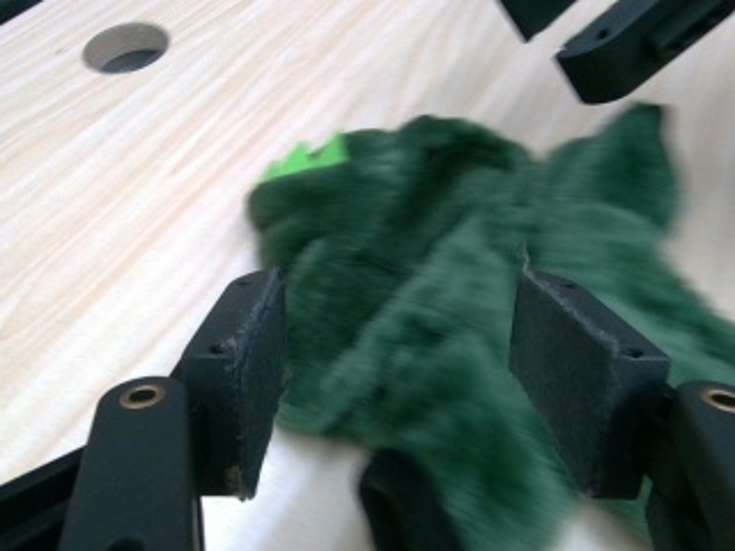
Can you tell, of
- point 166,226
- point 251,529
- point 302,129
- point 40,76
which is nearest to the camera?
point 251,529

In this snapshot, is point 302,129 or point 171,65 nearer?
point 302,129

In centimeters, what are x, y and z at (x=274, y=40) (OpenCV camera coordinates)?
(-5.4, -13.7, 28.9)

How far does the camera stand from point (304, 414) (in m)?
0.161

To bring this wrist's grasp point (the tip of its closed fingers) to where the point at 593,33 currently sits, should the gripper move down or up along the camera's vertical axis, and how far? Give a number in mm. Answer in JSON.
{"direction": "up", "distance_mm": 74}

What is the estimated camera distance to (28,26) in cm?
29.9

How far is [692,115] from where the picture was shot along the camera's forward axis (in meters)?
0.255

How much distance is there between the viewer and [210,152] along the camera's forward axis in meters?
0.241

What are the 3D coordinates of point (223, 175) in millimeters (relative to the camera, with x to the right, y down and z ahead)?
(-68, -47, 233)

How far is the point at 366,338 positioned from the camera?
15.8 centimetres

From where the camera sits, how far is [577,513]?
0.158m

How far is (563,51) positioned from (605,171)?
0.052m

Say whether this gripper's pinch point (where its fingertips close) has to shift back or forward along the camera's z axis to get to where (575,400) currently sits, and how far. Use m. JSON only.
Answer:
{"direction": "back", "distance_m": 0.034}

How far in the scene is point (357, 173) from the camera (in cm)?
17.9

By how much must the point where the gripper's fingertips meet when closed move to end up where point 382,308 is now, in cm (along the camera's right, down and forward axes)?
(-0.2, 0.4, 6.2)

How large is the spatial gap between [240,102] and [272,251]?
11.2 centimetres

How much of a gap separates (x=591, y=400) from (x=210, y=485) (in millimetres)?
59

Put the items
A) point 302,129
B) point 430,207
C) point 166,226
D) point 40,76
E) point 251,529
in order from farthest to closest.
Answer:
point 40,76 > point 302,129 > point 166,226 > point 430,207 > point 251,529

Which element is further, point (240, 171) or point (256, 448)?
point (240, 171)

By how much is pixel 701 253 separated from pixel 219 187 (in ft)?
0.695

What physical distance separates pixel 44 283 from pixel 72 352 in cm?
3.7

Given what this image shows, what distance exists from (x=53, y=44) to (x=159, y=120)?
0.103 m

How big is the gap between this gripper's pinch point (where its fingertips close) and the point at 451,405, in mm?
40

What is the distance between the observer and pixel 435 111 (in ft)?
0.842

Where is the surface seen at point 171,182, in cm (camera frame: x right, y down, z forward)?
(-9.2, -4.4, 23.1)

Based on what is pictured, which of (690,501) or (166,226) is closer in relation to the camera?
(690,501)

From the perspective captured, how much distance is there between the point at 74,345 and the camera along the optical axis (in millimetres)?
187
